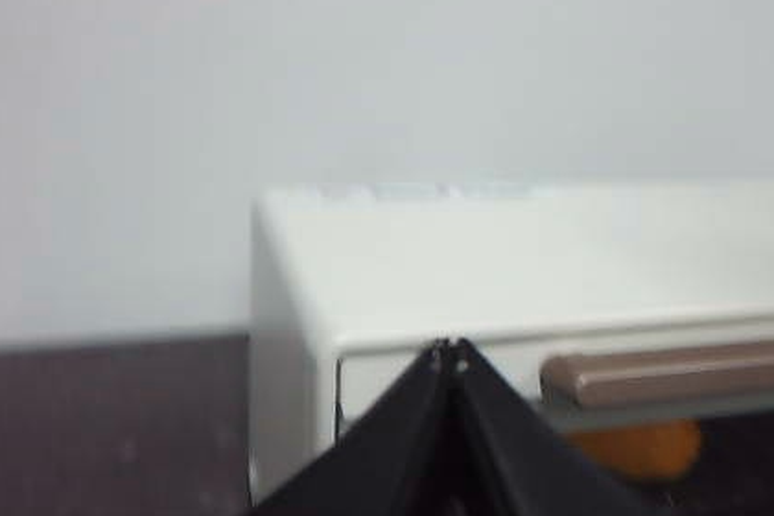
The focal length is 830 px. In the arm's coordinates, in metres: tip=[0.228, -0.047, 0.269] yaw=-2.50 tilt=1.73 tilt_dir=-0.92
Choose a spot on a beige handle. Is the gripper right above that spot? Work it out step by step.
Beige handle: pixel (642, 376)
Going straight down, the gripper lands: below the image
Error right in the image ≈ 0.069 m
Error up in the image ≈ 0.154 m
Image right, in the arm's axes = (cos(yaw), sin(yaw)) = (cos(-2.50), sin(-2.50)) = (-0.801, -0.598)
Image up, in the arm's axes = (-sin(yaw), cos(yaw)) = (0.598, -0.801)
Move = error right · image right + error up · image up = 0.069 · (-0.801, -0.598) + 0.154 · (0.598, -0.801) = (0.037, -0.165) m
Goal = tip + move = (0.228, -0.047) + (0.037, -0.165) = (0.265, -0.212) m
Length of the move = √(0.037² + (-0.165)²) = 0.169 m
Lined up (within 0.02 m)? 0.169 ≥ 0.02, so no
